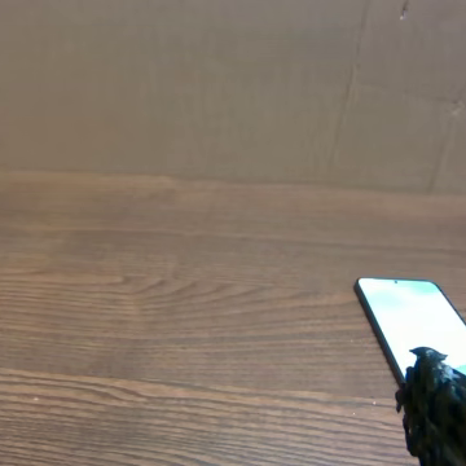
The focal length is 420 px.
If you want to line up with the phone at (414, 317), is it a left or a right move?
Right
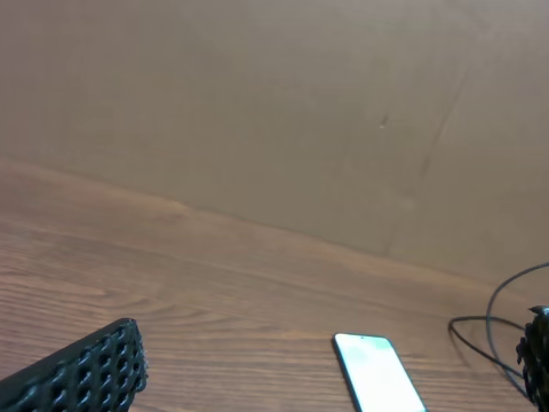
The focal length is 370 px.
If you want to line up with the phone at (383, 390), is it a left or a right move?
Right
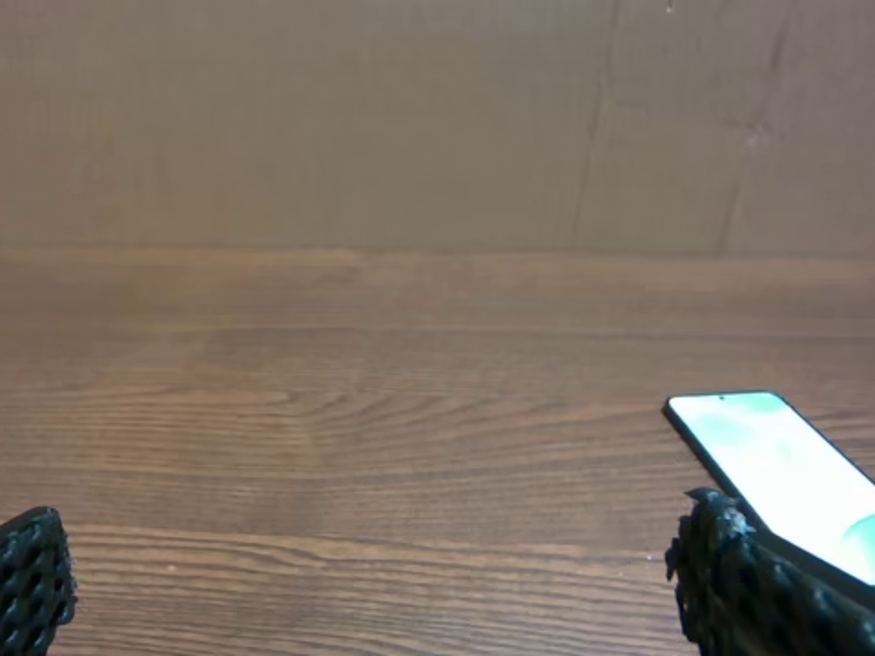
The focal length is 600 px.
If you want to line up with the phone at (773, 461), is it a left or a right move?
Right
